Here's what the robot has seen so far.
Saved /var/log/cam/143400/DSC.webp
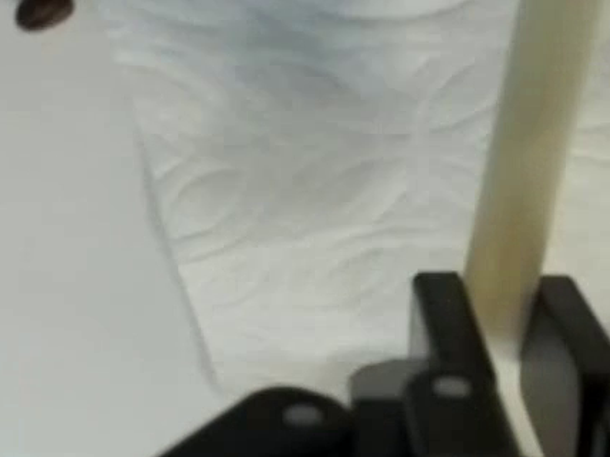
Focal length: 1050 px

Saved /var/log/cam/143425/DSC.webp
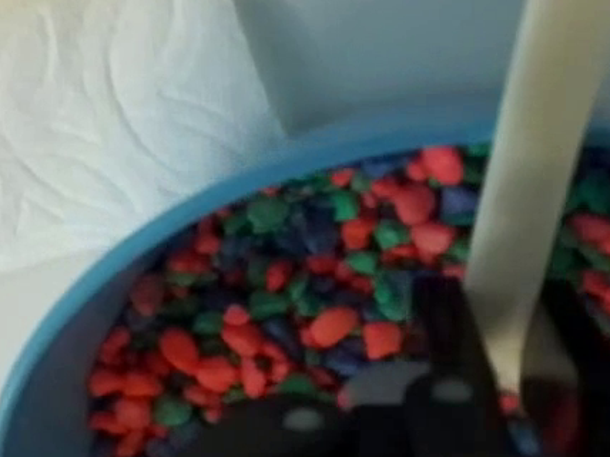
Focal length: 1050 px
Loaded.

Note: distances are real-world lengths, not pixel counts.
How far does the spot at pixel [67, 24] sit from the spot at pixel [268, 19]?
3.9 cm.
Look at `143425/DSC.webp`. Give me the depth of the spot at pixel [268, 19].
20.2 cm.
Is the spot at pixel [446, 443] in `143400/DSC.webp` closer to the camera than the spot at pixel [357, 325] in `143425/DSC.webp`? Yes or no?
Yes.
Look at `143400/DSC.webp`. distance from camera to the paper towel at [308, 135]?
19.1 cm.
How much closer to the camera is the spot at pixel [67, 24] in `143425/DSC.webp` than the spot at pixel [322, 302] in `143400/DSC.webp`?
3.2 cm.
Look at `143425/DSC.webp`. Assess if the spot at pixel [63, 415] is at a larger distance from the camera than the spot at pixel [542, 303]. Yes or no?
Yes.
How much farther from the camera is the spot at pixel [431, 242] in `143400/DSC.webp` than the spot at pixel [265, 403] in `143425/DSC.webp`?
9.2 cm.
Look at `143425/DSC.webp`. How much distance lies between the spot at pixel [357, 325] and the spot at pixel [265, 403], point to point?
8.2 cm.
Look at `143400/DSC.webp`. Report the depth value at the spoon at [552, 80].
15.7 cm.
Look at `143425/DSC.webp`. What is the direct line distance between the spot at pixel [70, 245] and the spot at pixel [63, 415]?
4.7 cm.
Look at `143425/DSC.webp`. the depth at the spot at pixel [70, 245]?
23.0 cm.
